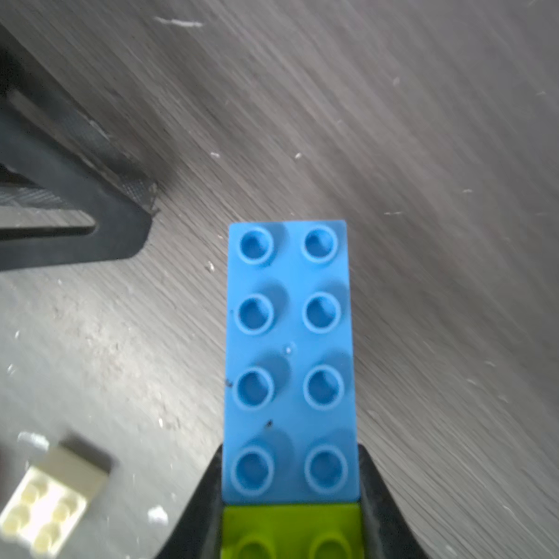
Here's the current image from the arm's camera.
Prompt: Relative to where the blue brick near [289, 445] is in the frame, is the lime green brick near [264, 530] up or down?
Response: Down.

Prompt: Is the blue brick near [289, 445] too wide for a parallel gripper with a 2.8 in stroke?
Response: No.

